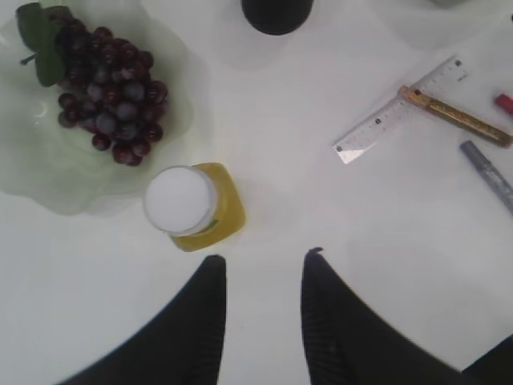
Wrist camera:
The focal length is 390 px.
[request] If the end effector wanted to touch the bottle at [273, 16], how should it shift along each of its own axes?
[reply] Right: 1.3 centimeters, up: 8.3 centimeters and forward: 33.8 centimeters.
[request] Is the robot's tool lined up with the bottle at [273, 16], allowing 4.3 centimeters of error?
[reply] No.
